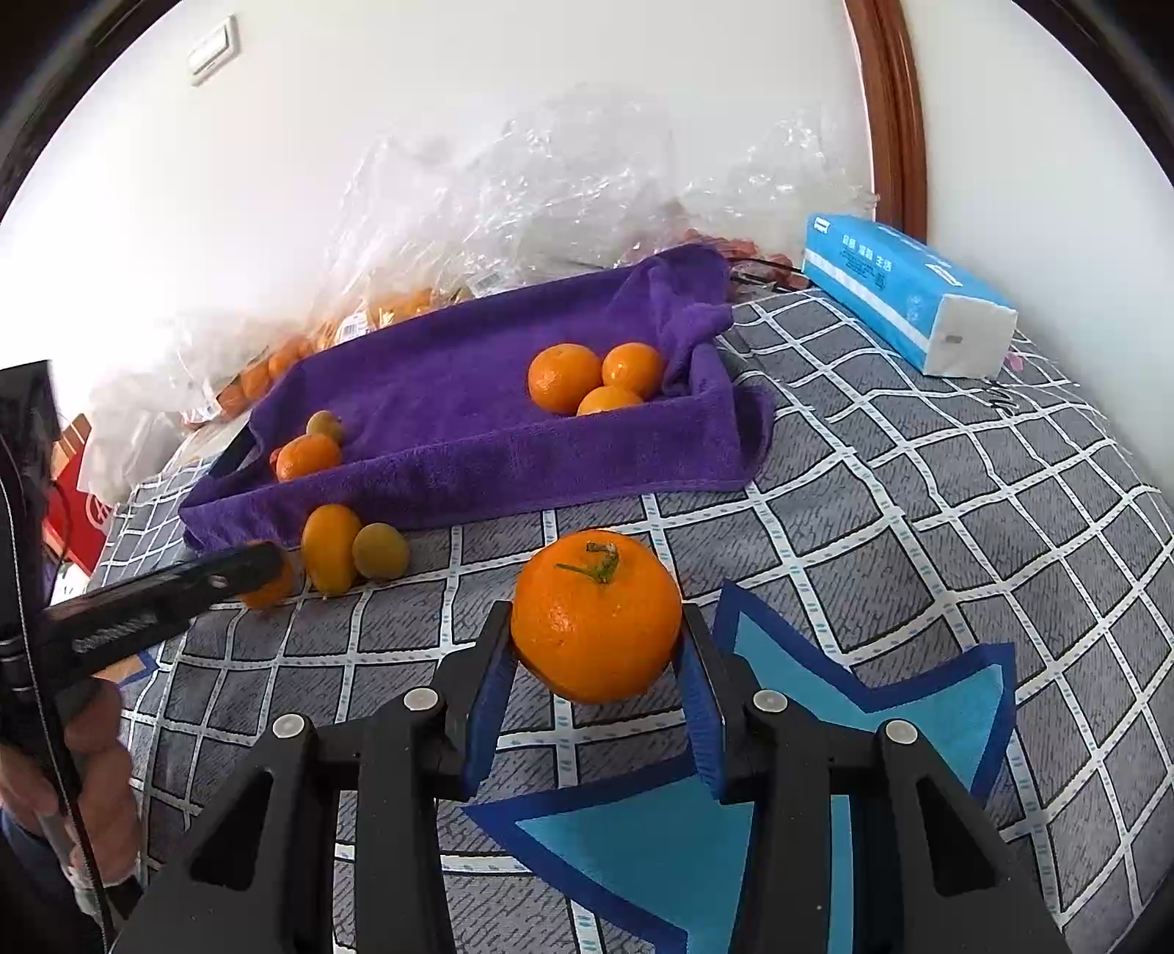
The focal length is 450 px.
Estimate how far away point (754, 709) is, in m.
0.073
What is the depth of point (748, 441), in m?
0.184
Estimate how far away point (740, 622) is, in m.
0.134
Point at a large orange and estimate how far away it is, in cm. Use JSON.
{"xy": [312, 452], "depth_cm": 21.6}
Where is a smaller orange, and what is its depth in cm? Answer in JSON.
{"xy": [633, 365], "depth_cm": 21.2}
